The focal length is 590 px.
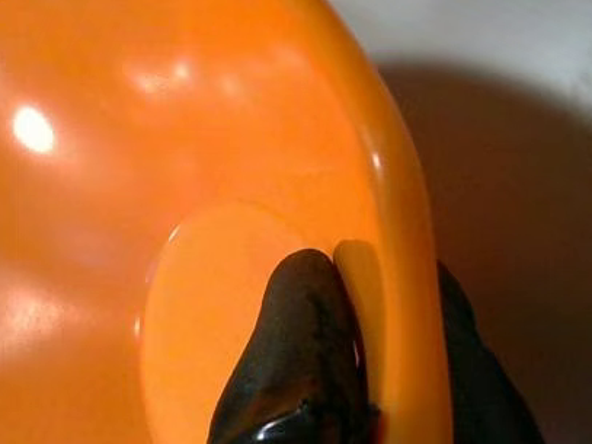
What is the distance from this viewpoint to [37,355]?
195mm

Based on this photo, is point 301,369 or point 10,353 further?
point 10,353

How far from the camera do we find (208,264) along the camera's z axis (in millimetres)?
165

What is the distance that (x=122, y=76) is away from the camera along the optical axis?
0.150 meters

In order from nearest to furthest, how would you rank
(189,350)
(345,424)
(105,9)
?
(345,424)
(105,9)
(189,350)

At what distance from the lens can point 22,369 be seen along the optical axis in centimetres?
19.5

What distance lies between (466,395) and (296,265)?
1.17 inches

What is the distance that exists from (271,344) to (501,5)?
0.271 feet

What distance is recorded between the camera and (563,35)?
0.102 metres

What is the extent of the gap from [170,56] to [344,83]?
0.079 metres

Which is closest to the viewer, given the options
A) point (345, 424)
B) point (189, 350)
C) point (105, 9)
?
point (345, 424)

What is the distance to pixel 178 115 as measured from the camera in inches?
5.85

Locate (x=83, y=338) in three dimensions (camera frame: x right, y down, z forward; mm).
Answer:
(-69, 38, 194)

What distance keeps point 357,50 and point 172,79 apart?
82 millimetres

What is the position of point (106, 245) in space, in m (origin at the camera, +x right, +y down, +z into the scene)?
(-0.059, 0.007, 0.187)

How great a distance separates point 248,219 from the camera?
0.494ft

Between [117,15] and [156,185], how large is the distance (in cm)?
5.2

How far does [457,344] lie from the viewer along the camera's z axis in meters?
0.066

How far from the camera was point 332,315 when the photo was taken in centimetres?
7.2

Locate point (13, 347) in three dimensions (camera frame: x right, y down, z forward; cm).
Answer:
(-9.3, 4.1, 19.5)

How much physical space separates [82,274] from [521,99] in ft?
0.472

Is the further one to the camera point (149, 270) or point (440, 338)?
point (149, 270)
